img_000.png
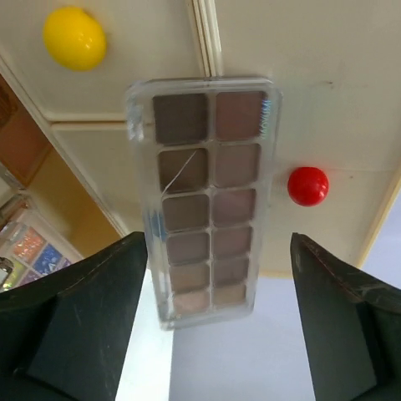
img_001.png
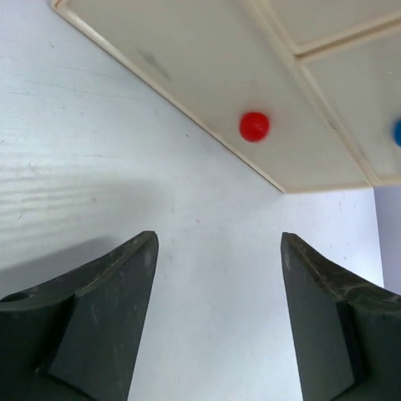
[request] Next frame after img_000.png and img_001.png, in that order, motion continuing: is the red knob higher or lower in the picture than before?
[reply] Higher
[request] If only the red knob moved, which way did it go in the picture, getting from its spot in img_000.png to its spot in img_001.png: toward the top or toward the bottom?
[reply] Toward the top
